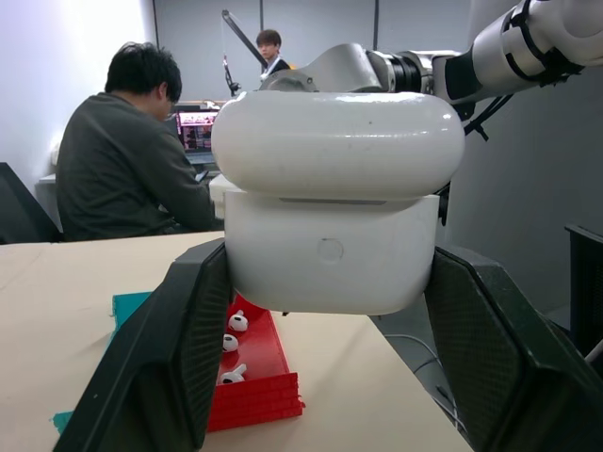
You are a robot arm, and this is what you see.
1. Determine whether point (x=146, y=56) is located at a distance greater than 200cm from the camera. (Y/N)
N
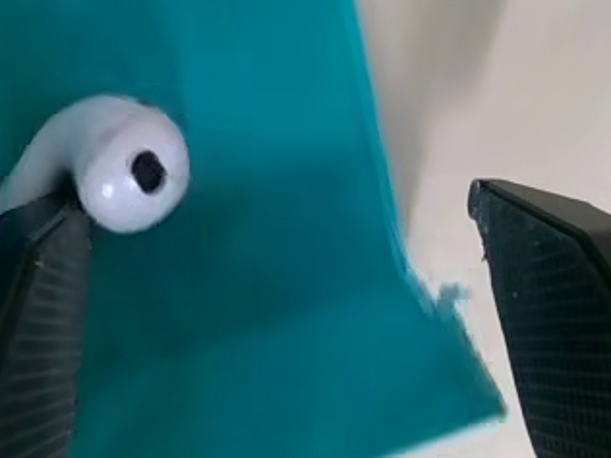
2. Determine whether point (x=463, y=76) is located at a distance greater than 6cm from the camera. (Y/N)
Y
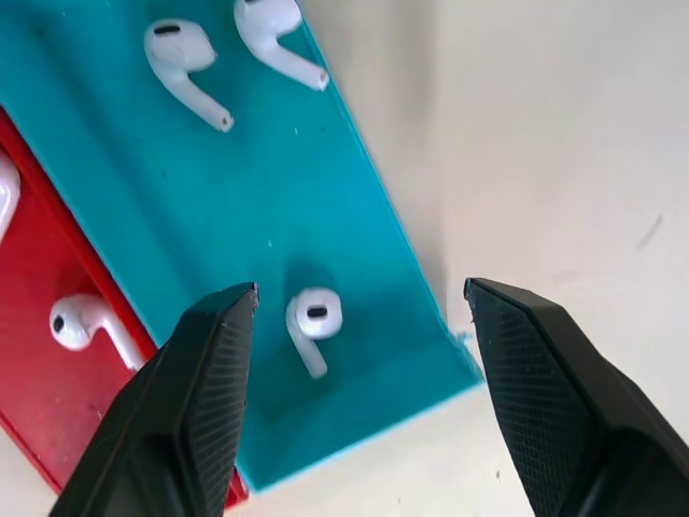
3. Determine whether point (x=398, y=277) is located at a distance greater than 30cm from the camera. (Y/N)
N
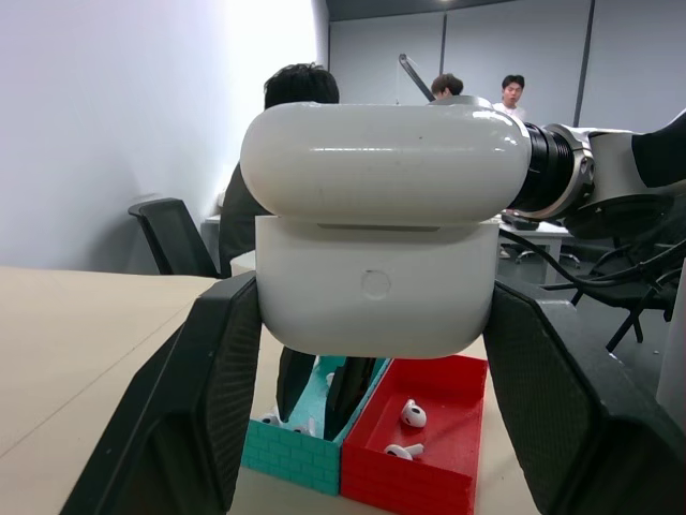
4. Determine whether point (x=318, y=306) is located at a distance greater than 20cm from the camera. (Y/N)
N
